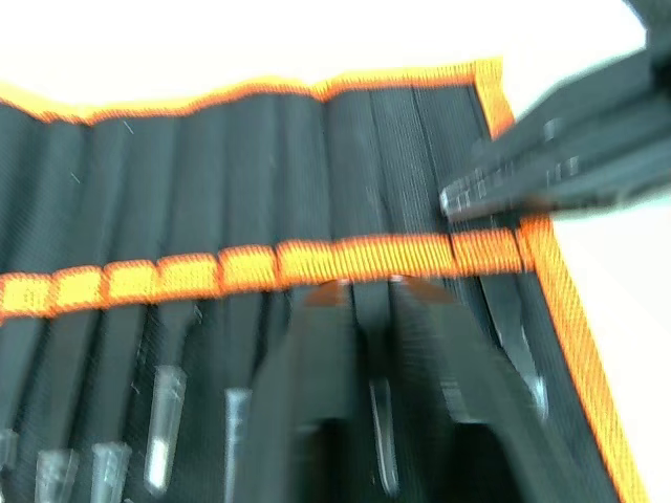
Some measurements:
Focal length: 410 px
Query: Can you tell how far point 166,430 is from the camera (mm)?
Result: 94 mm
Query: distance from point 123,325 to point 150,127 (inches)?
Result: 2.6 in
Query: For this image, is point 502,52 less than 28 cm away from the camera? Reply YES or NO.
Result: YES
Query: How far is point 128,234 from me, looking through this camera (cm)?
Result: 11.5 cm
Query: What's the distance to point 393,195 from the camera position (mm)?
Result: 117 mm
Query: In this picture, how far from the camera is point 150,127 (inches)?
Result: 5.3 in
